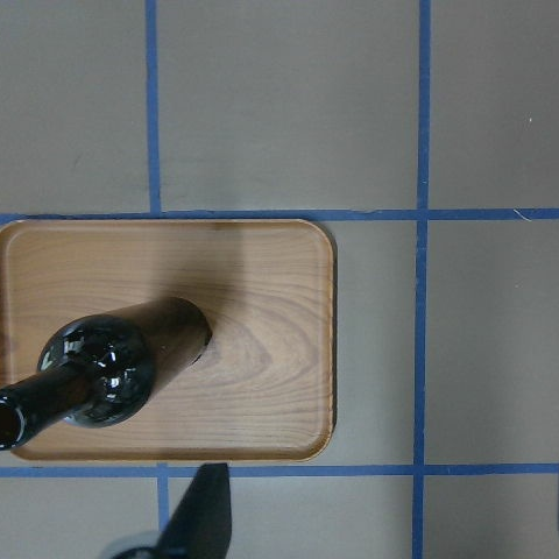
1. to reach the wine at <96, 369> do the jaws go right?
A. No B. Yes
A
2. How far away along the pointing direction is the wine at <96, 369> from the gripper fingertips?
A. 26 cm B. 10 cm C. 16 cm
C
